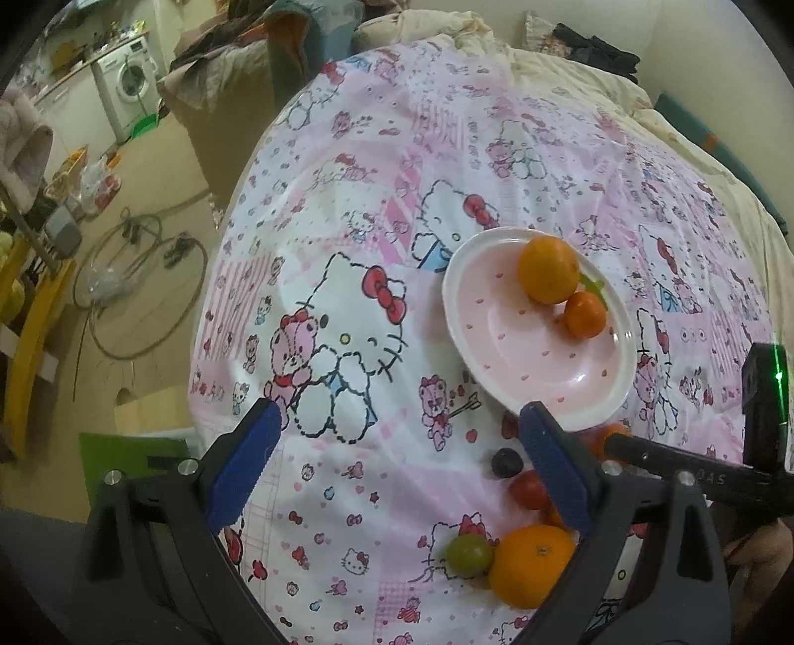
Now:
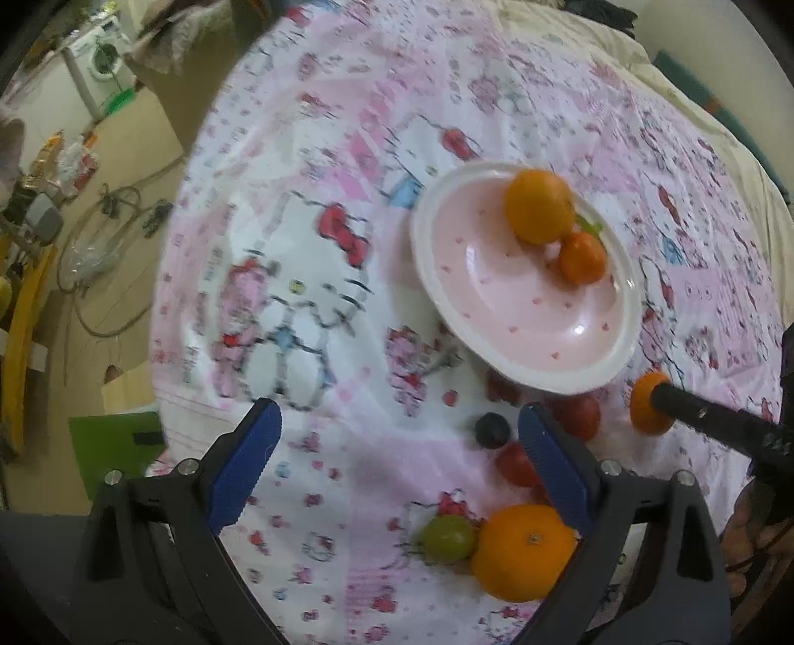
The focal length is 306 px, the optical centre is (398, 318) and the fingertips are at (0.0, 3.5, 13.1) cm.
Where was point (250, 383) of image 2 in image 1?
[301, 418]
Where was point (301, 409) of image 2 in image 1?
[347, 441]
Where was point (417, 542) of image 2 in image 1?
[441, 558]
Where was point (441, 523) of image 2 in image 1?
[462, 541]
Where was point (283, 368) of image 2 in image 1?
[333, 407]
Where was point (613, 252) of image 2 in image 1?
[613, 307]
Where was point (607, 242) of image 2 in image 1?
[608, 298]
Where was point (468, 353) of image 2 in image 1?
[487, 397]
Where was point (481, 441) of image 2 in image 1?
[497, 472]
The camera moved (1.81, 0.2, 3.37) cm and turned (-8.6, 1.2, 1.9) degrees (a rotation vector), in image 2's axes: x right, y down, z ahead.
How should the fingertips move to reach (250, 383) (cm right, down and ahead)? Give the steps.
In image 1: (301, 418)
Lens distortion: too large to triangulate
Depth ~ 15.2 cm
Right of the camera ~ -8.2 cm
Down from the camera ~ 3.6 cm
Offset = (right, down, depth) - fingertips = (-8.2, 3.6, 15.2) - (0.0, 3.5, 13.1) = (-8.2, 0.1, 2.1) cm
Is that point where the fingertips would close? no
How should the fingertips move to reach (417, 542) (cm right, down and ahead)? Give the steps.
In image 1: (441, 558)
Lens distortion: too large to triangulate
Depth ~ 14.1 cm
Right of the camera ~ 1.1 cm
Down from the camera ~ 12.8 cm
Offset = (right, down, depth) - fingertips = (1.1, 12.8, 14.1) - (0.0, 3.5, 13.1) = (1.1, 9.3, 1.0) cm
Is that point where the fingertips would close? no
